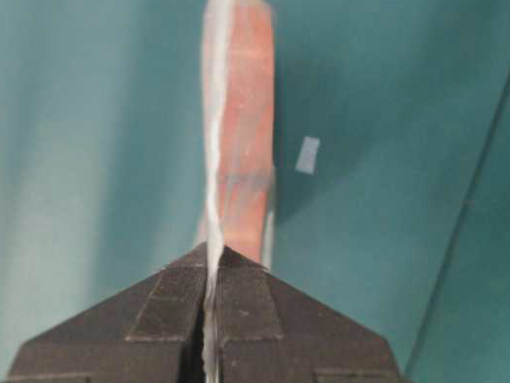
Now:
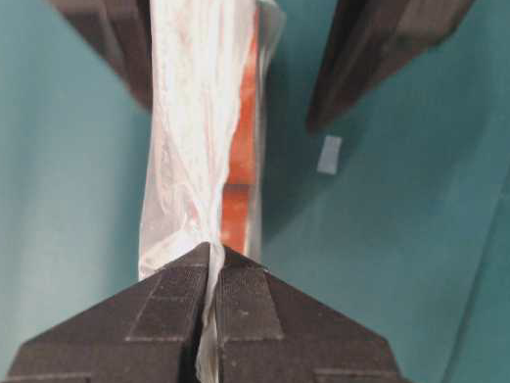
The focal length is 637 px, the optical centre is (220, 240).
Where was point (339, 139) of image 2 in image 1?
[317, 141]
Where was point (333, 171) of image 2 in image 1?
[311, 171]
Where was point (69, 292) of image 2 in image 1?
[57, 283]
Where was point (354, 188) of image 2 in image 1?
[331, 189]
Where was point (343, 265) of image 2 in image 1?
[318, 262]
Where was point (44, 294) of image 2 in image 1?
[33, 285]
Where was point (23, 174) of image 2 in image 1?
[16, 169]
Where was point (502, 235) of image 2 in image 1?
[466, 237]
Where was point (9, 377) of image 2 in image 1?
on the gripper
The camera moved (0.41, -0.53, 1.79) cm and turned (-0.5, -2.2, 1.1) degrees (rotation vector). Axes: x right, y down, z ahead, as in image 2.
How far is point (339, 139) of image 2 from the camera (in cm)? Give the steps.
Same point in image 1: (317, 141)
Lens distortion: small
Corrected for the turn = (317, 141) rotated by (0.5, 2.2, -1.1) degrees = (340, 133)
Shift in y = 133 - 139 = -6 px, too small to triangulate
Depth by eye ≈ 30.5 cm
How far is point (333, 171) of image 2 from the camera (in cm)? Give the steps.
Same point in image 1: (311, 171)
Lens distortion: small
Corrected for the turn = (311, 171) rotated by (0.5, 2.2, -1.1) degrees = (335, 163)
Shift in y = 163 - 171 = -8 px, too small to triangulate
Depth by eye ≈ 31.0 cm
